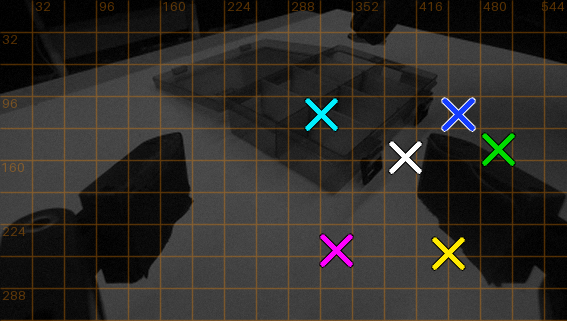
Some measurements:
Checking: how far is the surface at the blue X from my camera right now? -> 33.9 cm
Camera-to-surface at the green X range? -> 29.0 cm
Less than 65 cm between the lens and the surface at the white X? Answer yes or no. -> Yes
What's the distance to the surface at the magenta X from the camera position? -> 19.8 cm
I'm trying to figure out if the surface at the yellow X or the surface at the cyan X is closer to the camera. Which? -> The surface at the yellow X
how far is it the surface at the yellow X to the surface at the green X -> 15.6 cm
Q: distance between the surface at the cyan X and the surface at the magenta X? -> 12.2 cm
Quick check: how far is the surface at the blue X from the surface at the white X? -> 11.9 cm
